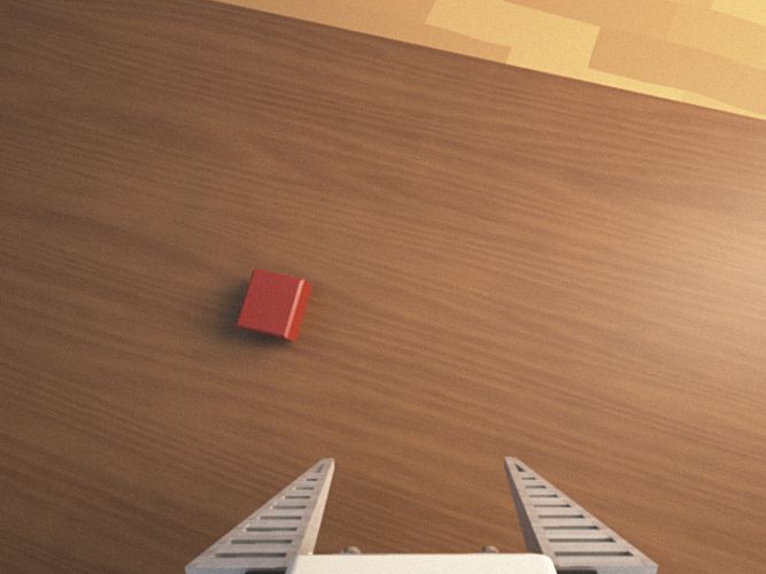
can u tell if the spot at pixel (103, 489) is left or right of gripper Left
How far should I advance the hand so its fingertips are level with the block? Approximately 6.7 cm
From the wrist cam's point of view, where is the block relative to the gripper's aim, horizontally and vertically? Left 7.6 cm and up 4.7 cm
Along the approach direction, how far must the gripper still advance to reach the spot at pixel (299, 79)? Approximately 15.1 cm
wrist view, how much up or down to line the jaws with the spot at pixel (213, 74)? Up 17.9 cm
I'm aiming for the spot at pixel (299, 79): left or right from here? Left
